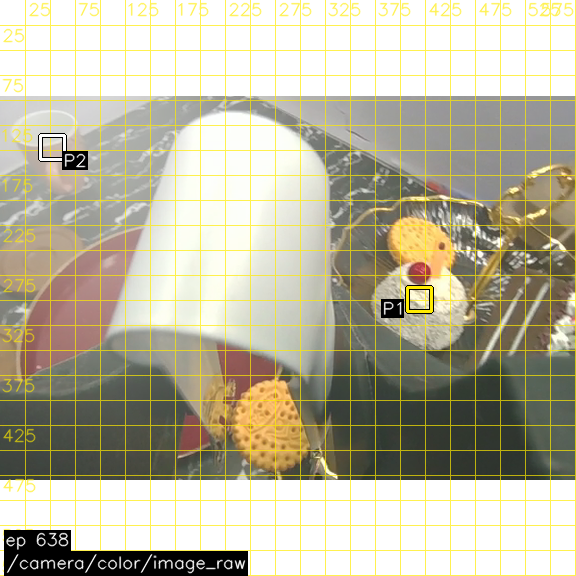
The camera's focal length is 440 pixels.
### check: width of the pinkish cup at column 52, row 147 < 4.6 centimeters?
Nope

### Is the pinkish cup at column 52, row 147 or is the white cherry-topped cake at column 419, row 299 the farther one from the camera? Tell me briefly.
The pinkish cup is more distant.

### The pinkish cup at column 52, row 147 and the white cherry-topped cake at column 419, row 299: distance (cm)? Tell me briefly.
Just about 52.5 centimeters.

